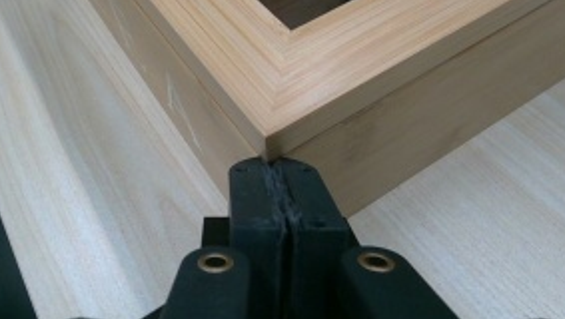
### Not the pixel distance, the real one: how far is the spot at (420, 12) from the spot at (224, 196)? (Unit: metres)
I'd say 0.103 metres.

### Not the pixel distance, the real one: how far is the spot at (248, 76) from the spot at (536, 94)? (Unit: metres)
I'd say 0.157 metres.

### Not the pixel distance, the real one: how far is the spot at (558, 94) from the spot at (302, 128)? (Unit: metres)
I'd say 0.167 metres.

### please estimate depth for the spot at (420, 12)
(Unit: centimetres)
The depth is 11.8 centimetres.

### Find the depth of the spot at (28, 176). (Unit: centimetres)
The depth is 18.9 centimetres.

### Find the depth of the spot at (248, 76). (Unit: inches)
4.3 inches or so.

